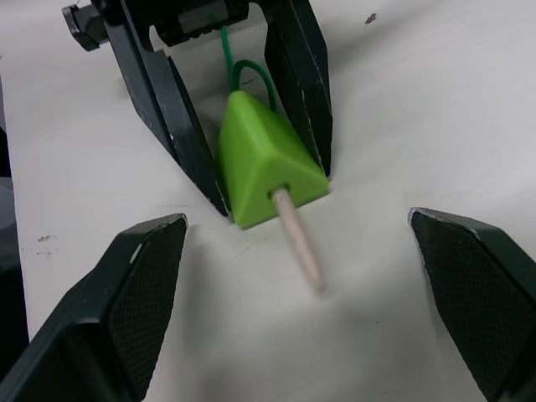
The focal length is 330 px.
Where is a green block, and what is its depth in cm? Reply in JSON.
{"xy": [263, 157], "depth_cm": 9.1}
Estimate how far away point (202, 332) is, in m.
0.10
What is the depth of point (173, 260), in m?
0.09
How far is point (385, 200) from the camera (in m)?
0.11
